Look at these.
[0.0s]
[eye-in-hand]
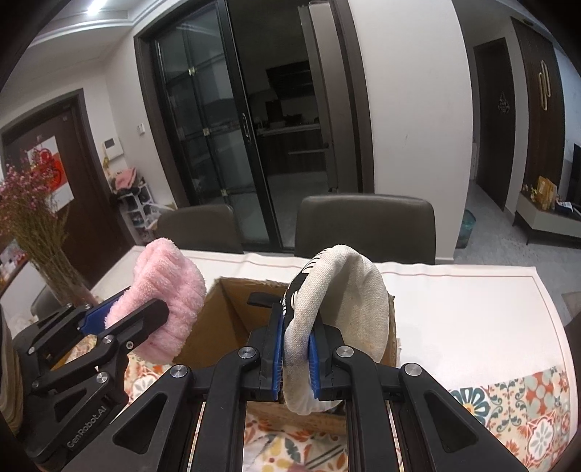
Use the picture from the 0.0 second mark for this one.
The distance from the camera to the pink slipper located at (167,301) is 12.7 centimeters.
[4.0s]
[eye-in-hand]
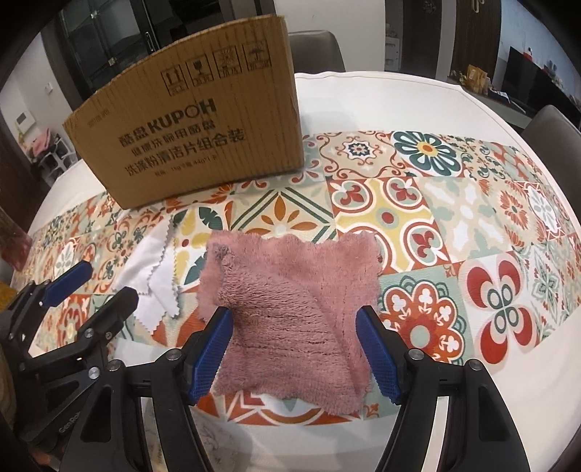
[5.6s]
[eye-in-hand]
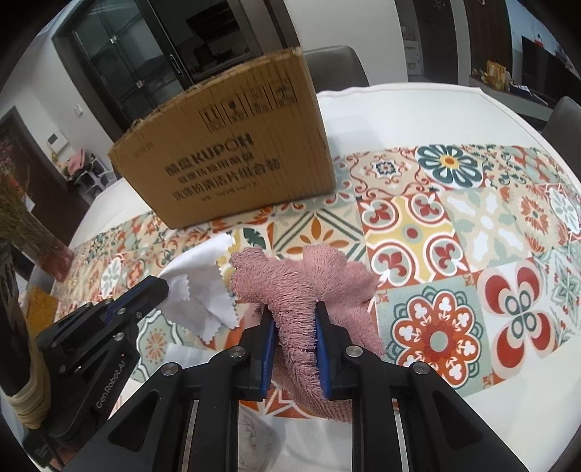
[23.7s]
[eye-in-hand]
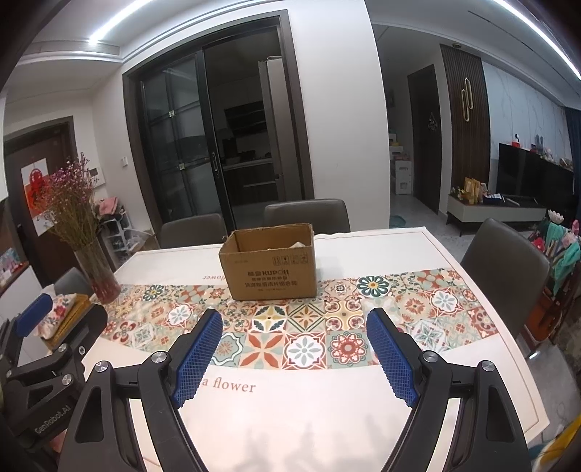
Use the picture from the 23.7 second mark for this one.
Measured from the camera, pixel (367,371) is 36.7 centimeters away.
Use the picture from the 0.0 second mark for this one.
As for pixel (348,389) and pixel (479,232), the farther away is pixel (479,232).
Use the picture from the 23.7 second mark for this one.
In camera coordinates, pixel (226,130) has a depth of 335.5 centimeters.
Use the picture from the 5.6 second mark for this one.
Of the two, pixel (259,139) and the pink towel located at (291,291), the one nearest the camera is the pink towel located at (291,291).
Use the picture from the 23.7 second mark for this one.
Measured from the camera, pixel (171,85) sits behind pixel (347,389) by 97.5 centimeters.
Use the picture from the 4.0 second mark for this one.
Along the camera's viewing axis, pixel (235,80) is 12.4 centimeters out.
